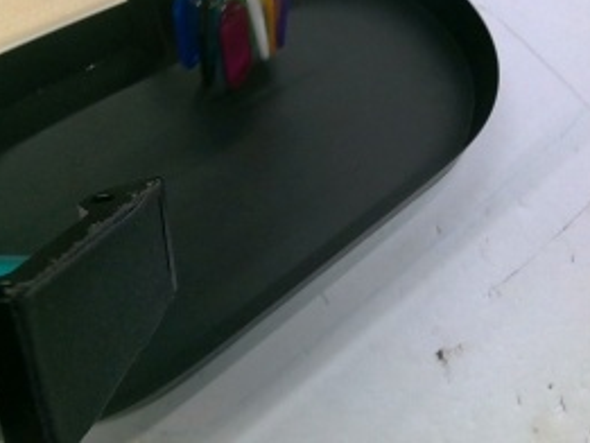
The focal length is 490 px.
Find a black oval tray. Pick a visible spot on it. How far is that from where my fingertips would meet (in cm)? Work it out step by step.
Where the fingertips would meet: pixel (399, 204), depth ≈ 11.4 cm
Black oval tray: pixel (295, 157), depth ≈ 24.4 cm
Forward = object depth − fingertip depth = 24.4 − 11.4 = 13.0 cm
Right of the fingertips ≈ -4.1 cm
Down from the fingertips ≈ -1.5 cm
Straight-line distance = √(forward² + right² + down²) = √(13.0² + (-4.1)² + (-1.5)²) = 13.7 cm
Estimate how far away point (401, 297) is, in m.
0.225
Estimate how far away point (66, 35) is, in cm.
21.9
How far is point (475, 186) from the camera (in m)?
0.255
